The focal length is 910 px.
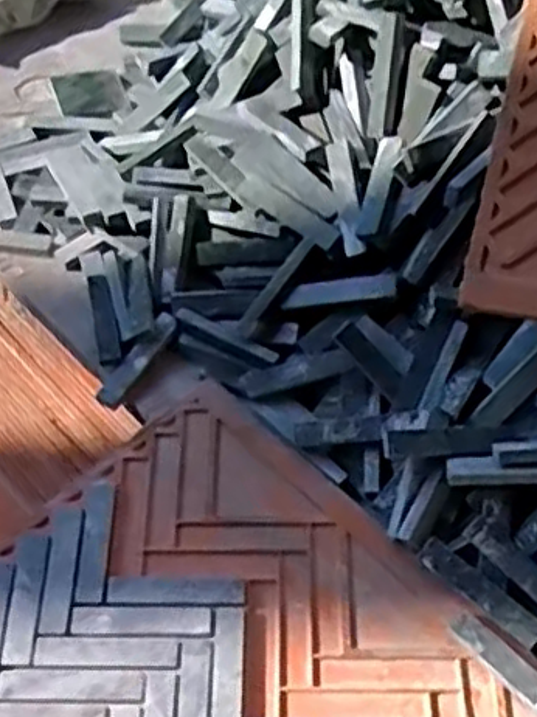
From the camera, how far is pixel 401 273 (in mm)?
458

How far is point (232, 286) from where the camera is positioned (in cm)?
50.0

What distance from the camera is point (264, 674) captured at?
40.5 cm

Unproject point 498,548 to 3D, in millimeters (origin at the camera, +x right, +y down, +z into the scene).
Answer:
(104, 86, 414)

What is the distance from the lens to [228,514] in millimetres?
451

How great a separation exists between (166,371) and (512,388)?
0.591 feet

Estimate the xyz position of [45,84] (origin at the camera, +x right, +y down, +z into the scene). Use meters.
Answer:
(-0.145, -0.177, 0.597)

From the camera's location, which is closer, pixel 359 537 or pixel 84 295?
pixel 359 537

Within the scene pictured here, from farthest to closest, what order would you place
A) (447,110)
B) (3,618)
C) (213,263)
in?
(213,263), (447,110), (3,618)

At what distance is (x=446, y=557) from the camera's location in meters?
0.42

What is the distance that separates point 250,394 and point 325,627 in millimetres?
125

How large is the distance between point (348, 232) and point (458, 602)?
7.46 inches

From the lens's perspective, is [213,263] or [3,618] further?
[213,263]

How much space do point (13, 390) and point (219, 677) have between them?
346mm

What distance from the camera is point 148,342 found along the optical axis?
0.49 meters

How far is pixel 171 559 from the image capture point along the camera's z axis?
438 millimetres

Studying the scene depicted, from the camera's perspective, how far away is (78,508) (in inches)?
17.57

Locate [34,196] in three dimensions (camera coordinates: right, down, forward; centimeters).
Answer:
(-13.7, -9.5, 53.8)

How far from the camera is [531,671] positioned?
1.291 feet

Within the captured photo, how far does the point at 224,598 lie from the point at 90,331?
16.5 centimetres

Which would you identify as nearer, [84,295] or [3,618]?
[3,618]

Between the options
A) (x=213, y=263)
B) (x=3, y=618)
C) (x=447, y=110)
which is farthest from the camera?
(x=213, y=263)

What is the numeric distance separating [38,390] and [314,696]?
1.188 ft
